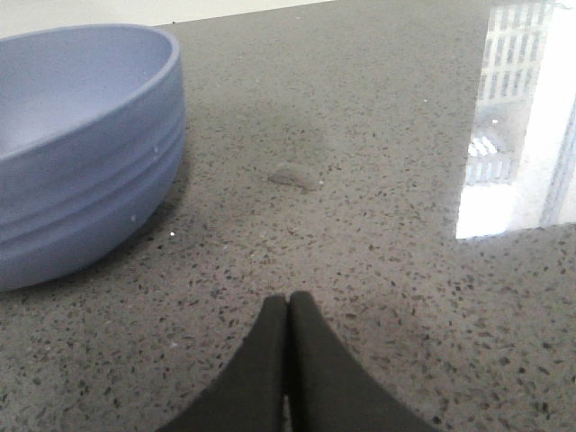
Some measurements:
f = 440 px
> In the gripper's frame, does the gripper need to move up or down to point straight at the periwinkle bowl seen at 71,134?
up
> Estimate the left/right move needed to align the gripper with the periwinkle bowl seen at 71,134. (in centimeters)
6.7 centimeters to the left
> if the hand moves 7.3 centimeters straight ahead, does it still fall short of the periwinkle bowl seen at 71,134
no
